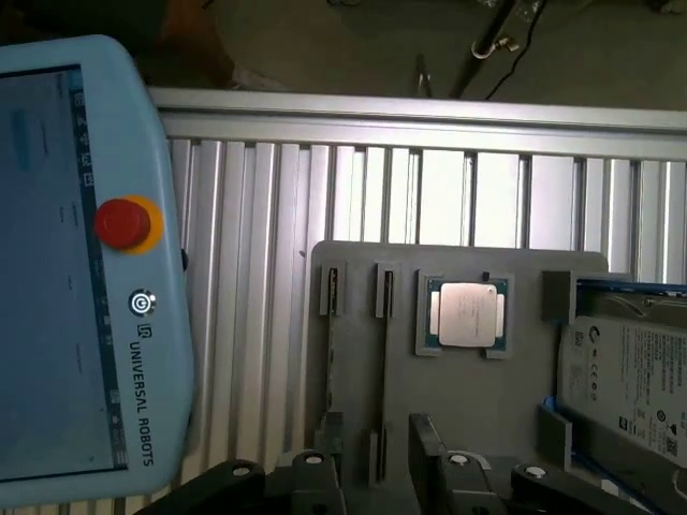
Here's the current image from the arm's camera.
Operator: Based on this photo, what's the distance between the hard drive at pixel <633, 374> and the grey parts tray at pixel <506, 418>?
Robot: 3.9 in
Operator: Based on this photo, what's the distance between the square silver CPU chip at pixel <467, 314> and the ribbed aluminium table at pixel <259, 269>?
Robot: 5.8 in
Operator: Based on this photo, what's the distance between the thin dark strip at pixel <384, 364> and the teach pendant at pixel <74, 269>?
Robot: 8.4 in
